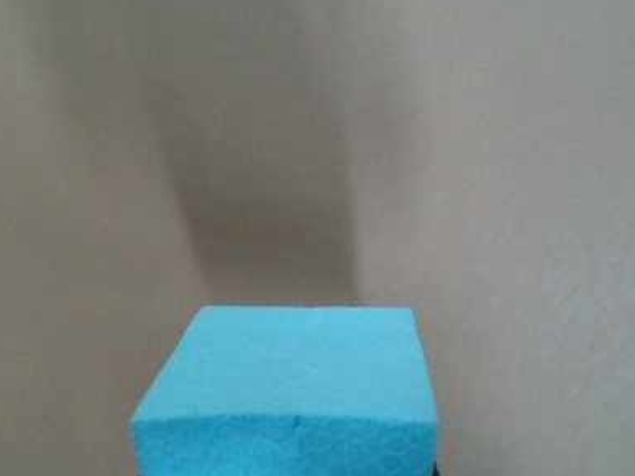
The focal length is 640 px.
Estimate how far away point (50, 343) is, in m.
0.291
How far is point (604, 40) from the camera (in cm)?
22.4
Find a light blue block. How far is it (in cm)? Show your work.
Pixel: (286, 424)
Opposite edges: (140, 472), (430, 472)
Size in pixels = 430 − 140 = 290 px
Actual size ≈ 5.7 cm
Depth = focal length × actual size ÷ size in pixels = 640 × 5.7 ÷ 290 = 12.6 cm
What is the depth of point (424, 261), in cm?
25.3
